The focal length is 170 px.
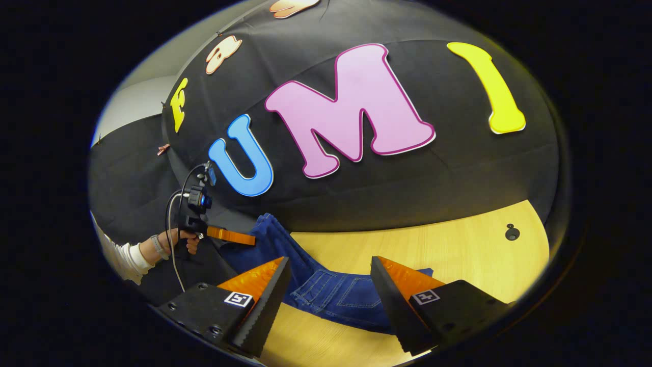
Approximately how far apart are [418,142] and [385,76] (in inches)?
7.04

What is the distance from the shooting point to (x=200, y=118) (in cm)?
47.9

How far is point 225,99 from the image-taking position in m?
0.416

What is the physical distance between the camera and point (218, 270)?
2.463 ft

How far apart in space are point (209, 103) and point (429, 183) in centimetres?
82.0

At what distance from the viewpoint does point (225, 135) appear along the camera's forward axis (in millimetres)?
491

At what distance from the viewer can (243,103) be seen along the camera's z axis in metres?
0.408

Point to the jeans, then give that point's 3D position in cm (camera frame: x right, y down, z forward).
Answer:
(331, 298), at (1.2, 33.4, 33.9)

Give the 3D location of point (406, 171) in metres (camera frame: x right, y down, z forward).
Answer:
(0.193, -0.044, 0.358)

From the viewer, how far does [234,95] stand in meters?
0.400

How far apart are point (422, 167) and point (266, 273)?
0.379m

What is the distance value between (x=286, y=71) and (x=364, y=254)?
651mm

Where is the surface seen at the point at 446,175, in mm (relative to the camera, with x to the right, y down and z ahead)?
(291, -34, 316)

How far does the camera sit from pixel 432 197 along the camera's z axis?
372mm

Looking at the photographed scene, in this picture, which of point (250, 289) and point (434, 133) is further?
point (434, 133)

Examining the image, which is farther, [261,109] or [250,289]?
[261,109]

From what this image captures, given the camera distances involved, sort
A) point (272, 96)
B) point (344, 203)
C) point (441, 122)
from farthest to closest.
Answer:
point (344, 203), point (272, 96), point (441, 122)

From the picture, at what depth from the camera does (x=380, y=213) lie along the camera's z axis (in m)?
0.478
